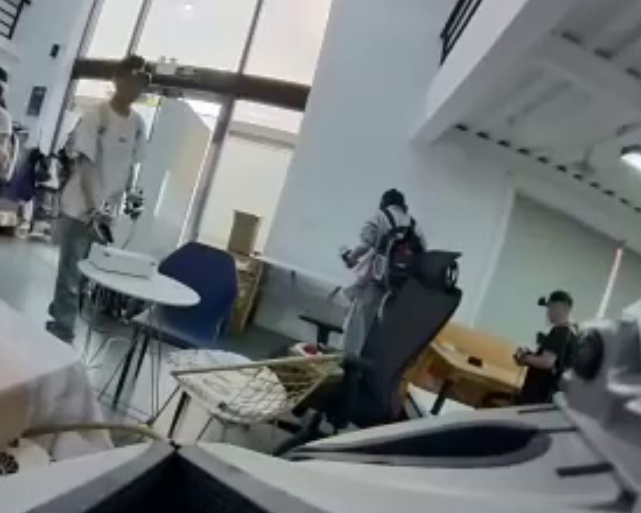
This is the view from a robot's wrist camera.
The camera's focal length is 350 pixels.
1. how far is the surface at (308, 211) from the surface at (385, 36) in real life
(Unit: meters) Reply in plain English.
The 3D distance between the surface at (385, 36) and the surface at (308, 211) comes to 2.12 m.
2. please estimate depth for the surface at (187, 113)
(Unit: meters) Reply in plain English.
From where the picture was taken, the surface at (187, 113) is about 3.03 m away.
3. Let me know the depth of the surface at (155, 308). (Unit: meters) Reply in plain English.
From the look of it, the surface at (155, 308) is 1.62 m from the camera.
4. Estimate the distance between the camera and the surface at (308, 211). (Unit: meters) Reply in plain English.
From the viewpoint of this photo, the surface at (308, 211) is 3.73 m away.
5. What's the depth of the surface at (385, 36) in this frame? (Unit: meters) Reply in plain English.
The camera is separated from the surface at (385, 36) by 3.73 m.
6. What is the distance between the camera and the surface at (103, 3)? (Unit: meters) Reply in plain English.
The depth of the surface at (103, 3) is 3.87 m.
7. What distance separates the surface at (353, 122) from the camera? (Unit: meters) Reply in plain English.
The range from the camera to the surface at (353, 122) is 3.74 m.
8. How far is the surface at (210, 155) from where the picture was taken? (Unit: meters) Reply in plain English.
Relative to the camera, the surface at (210, 155) sits at a depth of 4.01 m.
